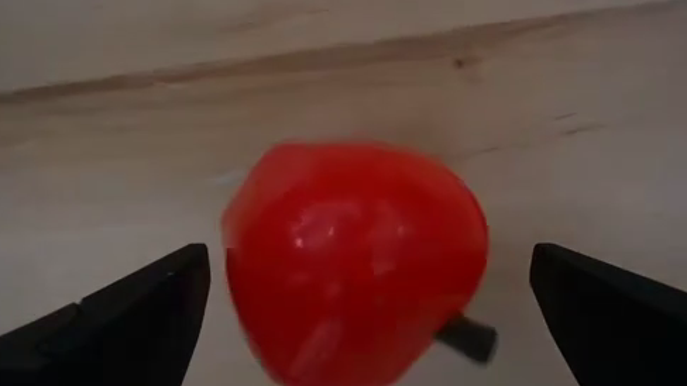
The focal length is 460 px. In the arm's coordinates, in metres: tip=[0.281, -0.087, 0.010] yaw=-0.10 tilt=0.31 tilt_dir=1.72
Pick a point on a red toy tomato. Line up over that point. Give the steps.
Red toy tomato: at (354, 230)
Spot straight below the gripper: (374, 270)
Offset right in the image ≈ -0.003 m
Offset up in the image ≈ 0.014 m
Image right, in the arm's axes = (cos(yaw), sin(yaw)) = (cos(-0.10), sin(-0.10)) = (0.995, -0.100)
Image up, in the arm's axes = (-sin(yaw), cos(yaw)) = (0.100, 0.995)
Move = offset right × image right + offset up × image up = -0.003 × (0.995, -0.100) + 0.014 × (0.100, 0.995) = (-0.002, 0.014) m
Goal = tip + move = (0.281, -0.087) + (-0.002, 0.014) = (0.279, -0.073) m
Length of the move = √((-0.002)² + 0.014²) = 0.014 m
Lined up before the move (within 0.02 m)? 0.014 < 0.02, so yes
